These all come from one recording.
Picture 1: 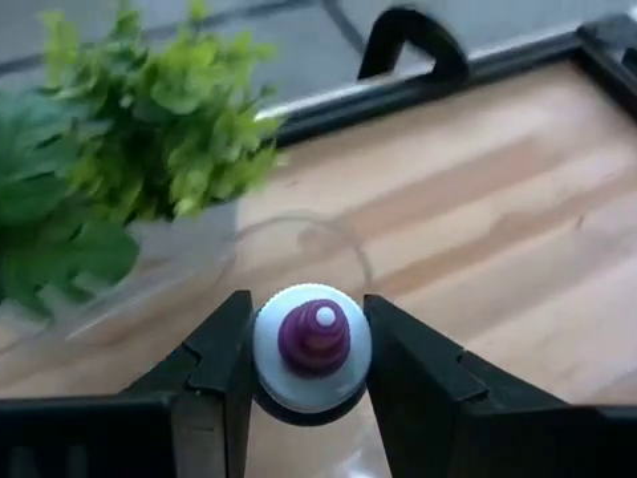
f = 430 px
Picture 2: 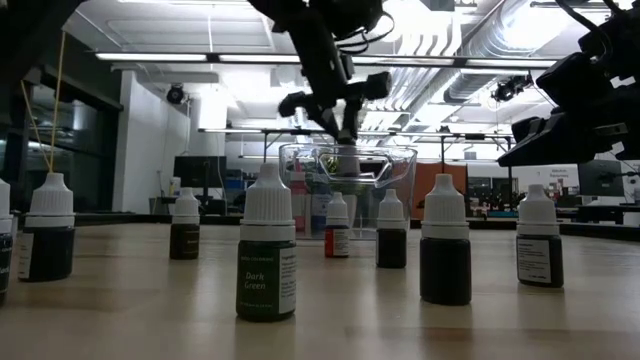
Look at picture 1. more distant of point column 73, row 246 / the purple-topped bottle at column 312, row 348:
point column 73, row 246
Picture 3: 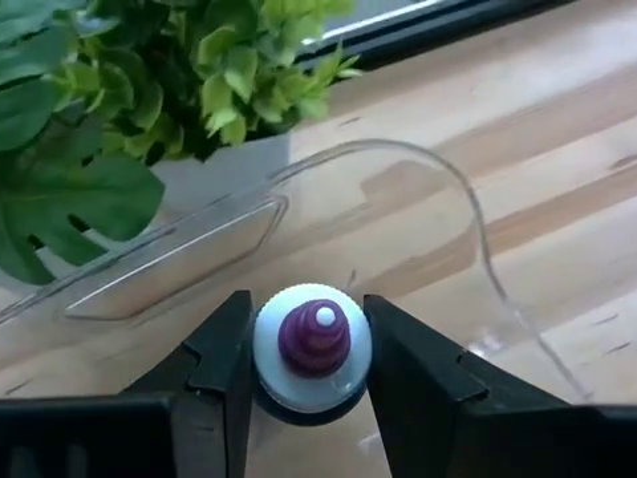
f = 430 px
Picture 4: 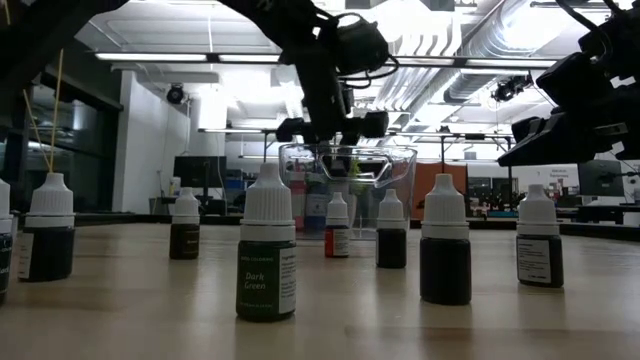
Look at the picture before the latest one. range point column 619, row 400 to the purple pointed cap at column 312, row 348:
20 cm
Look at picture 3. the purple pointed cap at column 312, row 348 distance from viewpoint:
8 cm
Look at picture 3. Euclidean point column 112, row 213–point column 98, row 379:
12 cm
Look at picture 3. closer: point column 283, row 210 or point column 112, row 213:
point column 112, row 213
